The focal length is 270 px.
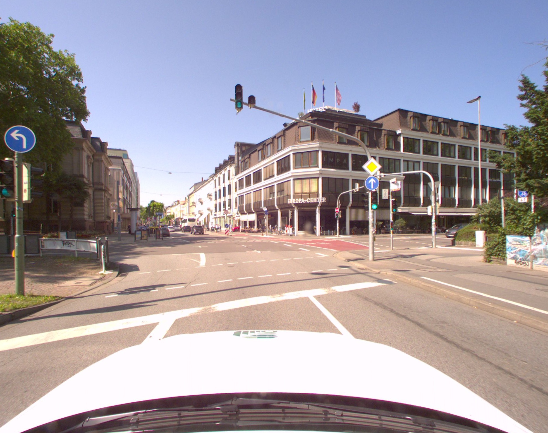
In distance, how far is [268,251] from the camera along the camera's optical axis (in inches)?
606

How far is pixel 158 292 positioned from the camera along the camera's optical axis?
21.0 feet

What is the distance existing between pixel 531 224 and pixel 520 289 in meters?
4.23

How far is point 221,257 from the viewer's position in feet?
42.5

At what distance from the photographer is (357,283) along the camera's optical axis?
295 inches

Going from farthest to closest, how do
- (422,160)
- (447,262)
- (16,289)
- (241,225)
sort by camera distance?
(241,225) → (422,160) → (447,262) → (16,289)

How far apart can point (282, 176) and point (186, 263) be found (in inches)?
1076

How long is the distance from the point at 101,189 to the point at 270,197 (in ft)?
81.6

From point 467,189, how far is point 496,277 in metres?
46.8

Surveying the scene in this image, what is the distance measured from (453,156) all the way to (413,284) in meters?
46.7

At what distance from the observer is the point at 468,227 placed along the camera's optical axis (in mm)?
20367

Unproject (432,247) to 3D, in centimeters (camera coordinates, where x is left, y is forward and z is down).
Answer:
(-1010, 1840, 201)

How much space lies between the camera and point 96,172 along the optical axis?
3756 centimetres

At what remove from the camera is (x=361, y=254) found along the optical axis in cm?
1481

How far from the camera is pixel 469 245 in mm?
19493

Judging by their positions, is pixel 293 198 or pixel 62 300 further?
pixel 293 198

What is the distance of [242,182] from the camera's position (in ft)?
175

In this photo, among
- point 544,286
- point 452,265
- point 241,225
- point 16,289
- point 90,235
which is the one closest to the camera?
point 16,289

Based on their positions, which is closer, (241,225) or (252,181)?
(252,181)

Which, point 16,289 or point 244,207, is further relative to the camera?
point 244,207

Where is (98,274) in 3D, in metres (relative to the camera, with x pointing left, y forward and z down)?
(6.13, 8.84, 1.97)

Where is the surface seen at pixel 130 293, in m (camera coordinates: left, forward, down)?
(3.54, 6.27, 1.86)

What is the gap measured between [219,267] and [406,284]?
6268 mm
